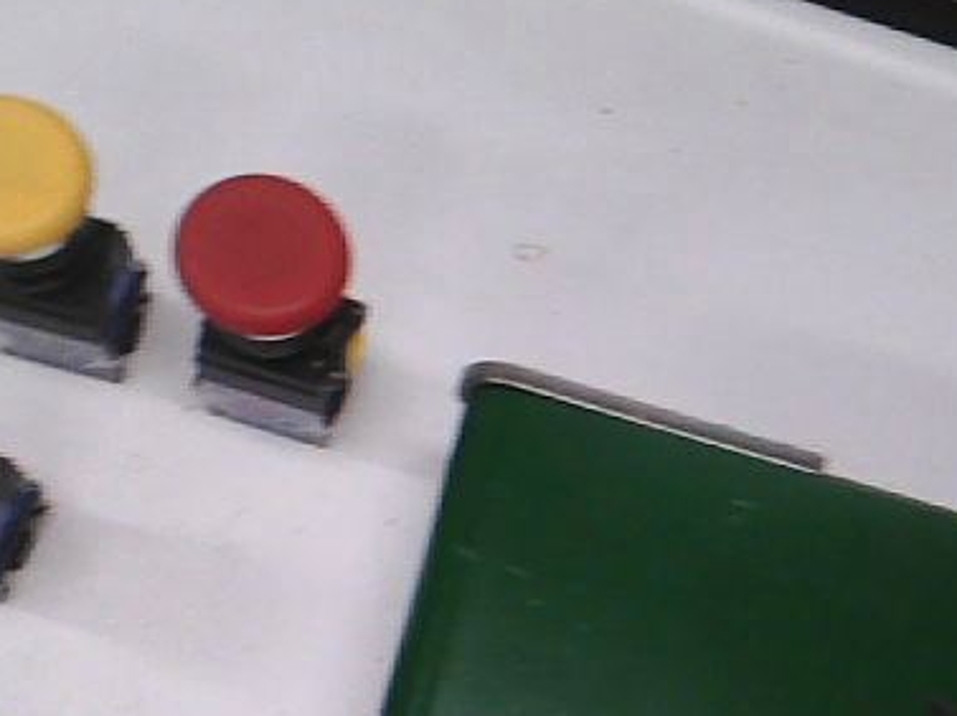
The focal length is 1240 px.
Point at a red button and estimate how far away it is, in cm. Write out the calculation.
Pixel: (265, 260)
Opposite edges: (176, 256), (349, 256)
Apparent size = 349 − 176 = 173 px
True size ≈ 3.7 cm
Depth = focal length × true size / apparent size = 1240 × 3.7 / 173 = 26.5 cm
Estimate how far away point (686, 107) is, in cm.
38.2
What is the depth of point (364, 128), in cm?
36.6
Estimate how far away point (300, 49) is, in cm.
37.2
